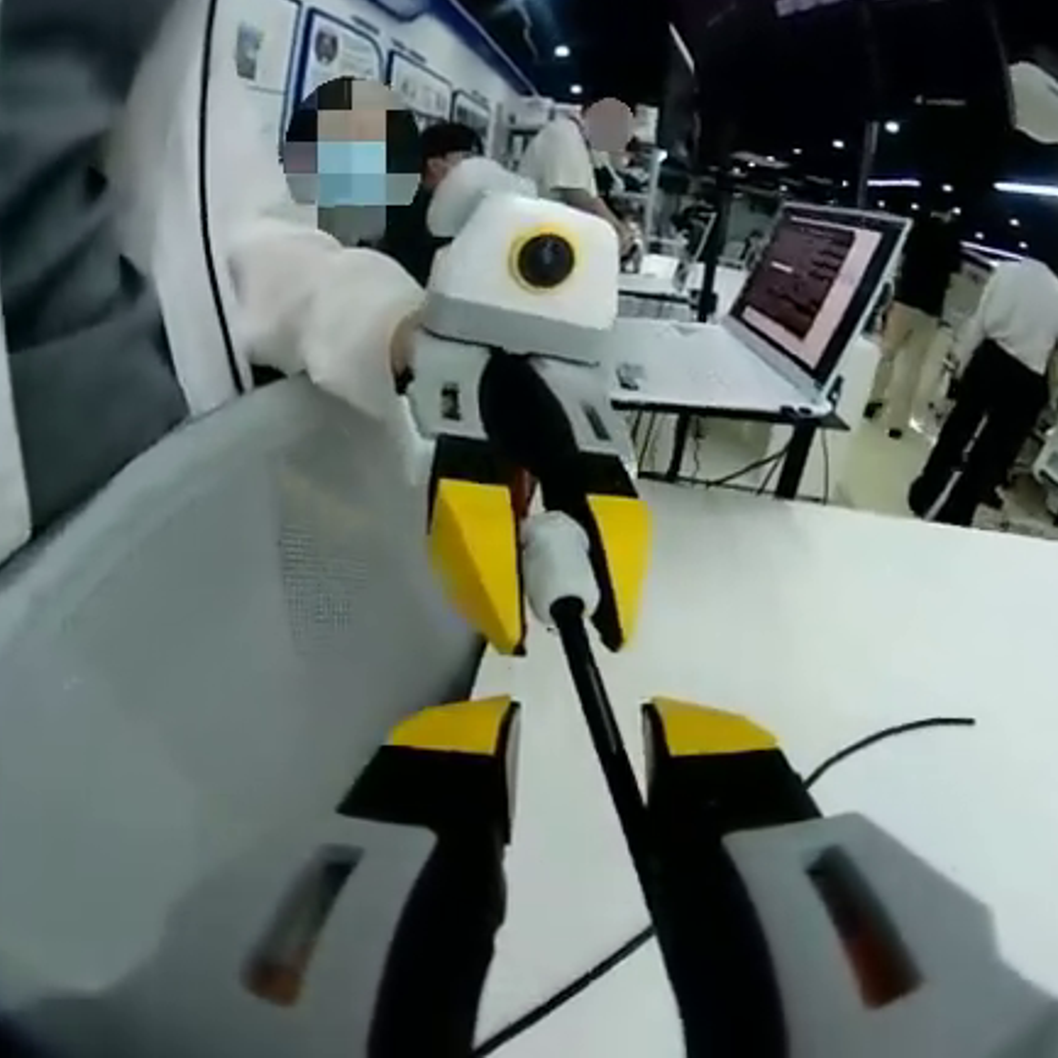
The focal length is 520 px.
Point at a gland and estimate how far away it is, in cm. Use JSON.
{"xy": [553, 560], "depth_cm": 13.4}
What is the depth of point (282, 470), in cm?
25.3
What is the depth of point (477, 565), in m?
0.127
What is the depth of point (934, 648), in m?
0.421
